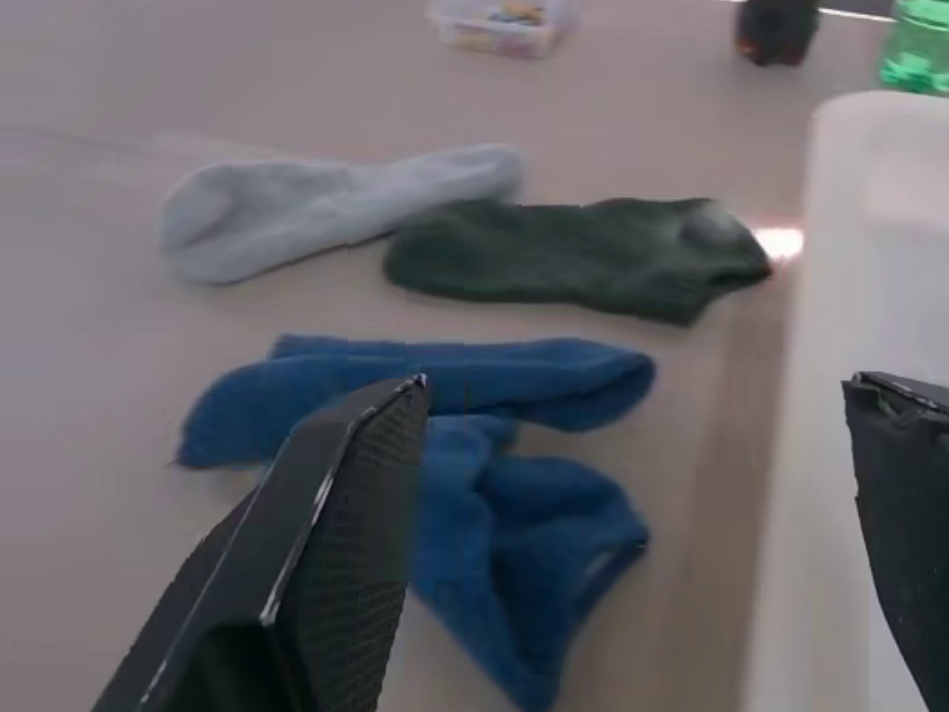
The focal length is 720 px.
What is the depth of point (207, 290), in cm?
34.9
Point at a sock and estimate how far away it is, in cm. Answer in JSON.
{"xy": [236, 220], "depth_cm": 35.0}
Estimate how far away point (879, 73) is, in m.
0.545
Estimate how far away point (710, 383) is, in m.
0.299
